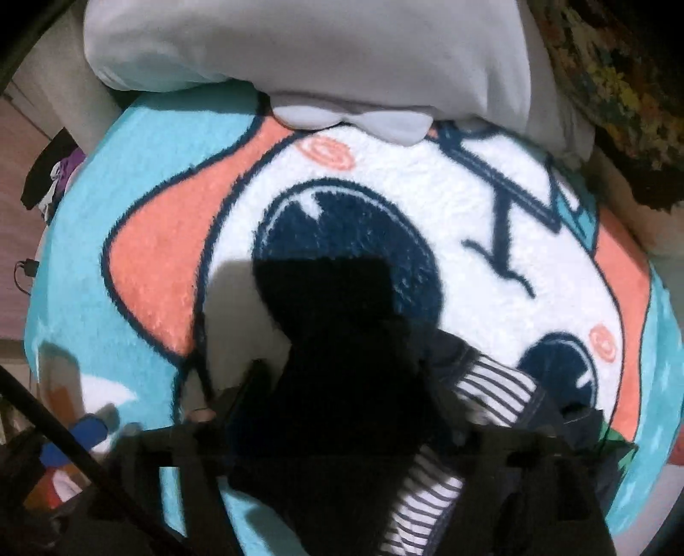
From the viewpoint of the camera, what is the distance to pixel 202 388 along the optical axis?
112 millimetres

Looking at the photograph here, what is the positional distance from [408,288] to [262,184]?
95 millimetres

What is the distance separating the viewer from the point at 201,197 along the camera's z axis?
5.05 inches

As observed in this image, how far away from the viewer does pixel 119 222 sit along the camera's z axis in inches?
4.80

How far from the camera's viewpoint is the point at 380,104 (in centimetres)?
12.3

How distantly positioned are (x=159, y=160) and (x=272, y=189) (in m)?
0.093

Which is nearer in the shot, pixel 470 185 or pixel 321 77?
pixel 321 77

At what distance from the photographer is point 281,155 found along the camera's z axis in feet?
0.441

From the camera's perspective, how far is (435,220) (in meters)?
0.130

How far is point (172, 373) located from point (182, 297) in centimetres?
4.0

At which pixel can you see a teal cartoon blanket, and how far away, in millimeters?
(140, 201), 125 millimeters

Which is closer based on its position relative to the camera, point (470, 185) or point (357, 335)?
point (357, 335)

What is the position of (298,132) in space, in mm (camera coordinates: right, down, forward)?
(-25, -99, 138)

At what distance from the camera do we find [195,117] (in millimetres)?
138

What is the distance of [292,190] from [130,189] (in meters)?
0.118

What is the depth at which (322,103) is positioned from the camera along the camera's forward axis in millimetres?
127

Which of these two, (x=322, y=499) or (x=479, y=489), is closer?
(x=479, y=489)

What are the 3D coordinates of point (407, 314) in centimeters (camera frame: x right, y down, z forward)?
(3.3, 0.9, 12.3)
